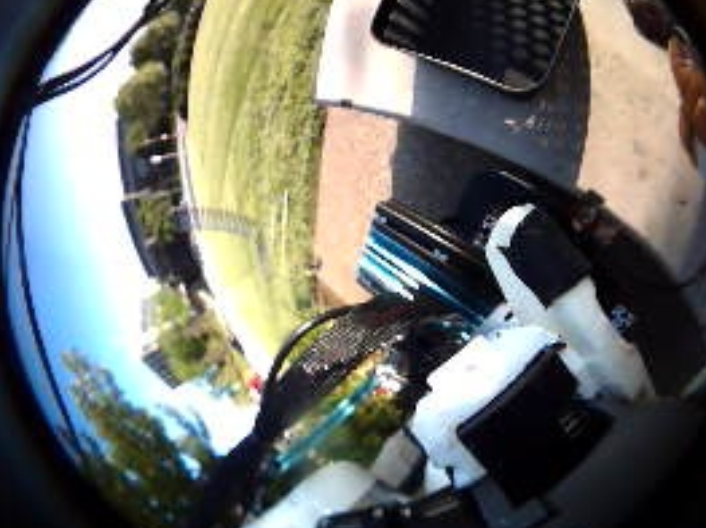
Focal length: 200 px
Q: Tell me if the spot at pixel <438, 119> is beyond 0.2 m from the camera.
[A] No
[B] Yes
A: B
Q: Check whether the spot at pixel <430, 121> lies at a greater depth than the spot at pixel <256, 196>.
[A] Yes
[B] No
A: B
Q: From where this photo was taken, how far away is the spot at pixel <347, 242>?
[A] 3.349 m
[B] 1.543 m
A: B
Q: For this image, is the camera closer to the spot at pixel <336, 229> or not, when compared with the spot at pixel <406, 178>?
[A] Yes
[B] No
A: B
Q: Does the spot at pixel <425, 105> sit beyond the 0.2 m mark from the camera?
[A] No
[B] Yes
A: B
